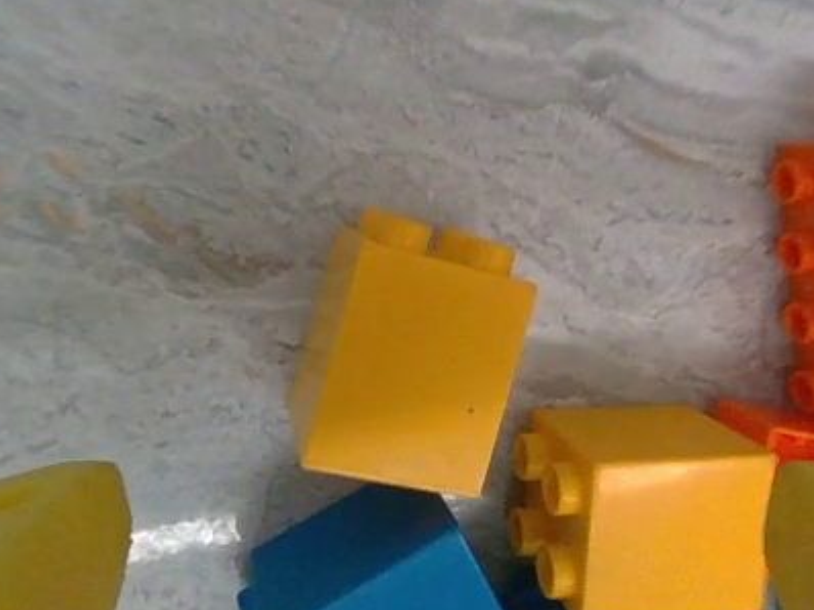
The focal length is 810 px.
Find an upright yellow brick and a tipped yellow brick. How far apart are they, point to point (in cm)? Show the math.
Upright yellow brick: pixel (410, 353), depth ≈ 13.3 cm
Tipped yellow brick: pixel (651, 510), depth ≈ 14.6 cm
Difference in the image plane ≈ 5.4 cm
Depth difference = 14.6 - 13.3 = 1.3 cm
Distance = √(difference in the image plane² + depth difference²) = √(5.4² + 1.3²) = 5.6 cm
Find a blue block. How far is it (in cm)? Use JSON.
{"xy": [375, 604], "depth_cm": 13.4}
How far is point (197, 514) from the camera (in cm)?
15.7
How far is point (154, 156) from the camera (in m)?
0.150
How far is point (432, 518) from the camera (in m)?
0.143
